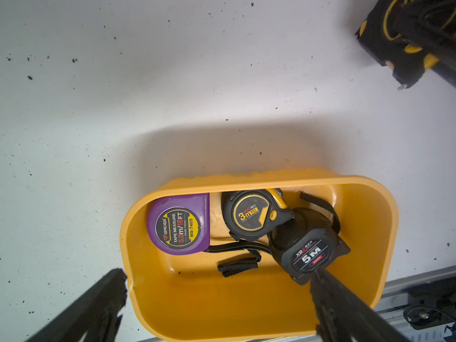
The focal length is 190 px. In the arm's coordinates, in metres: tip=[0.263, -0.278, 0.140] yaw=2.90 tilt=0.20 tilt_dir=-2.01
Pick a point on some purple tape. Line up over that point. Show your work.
Purple tape: pixel (179, 228)
Going straight down, the gripper lands at: (214, 182)
Error right in the image: about -0.036 m
Error up in the image: about -0.033 m
Image right, in the arm's axes = (cos(yaw), sin(yaw)) = (cos(2.90), sin(2.90)) = (-0.971, 0.239)
Image up, in the arm's axes = (-sin(yaw), cos(yaw)) = (-0.239, -0.971)
Move = error right * image right + error up * image up = -0.036 * (-0.971, 0.239) + (-0.033) * (-0.239, -0.971) = (0.043, 0.023) m
New position = tip + move = (0.263, -0.278) + (0.043, 0.023) = (0.306, -0.255) m
Distance to move = sqrt(0.043^2 + 0.023^2) = 0.049 m
Lined up already (within 0.02 m)? 0.049 >= 0.02, so no
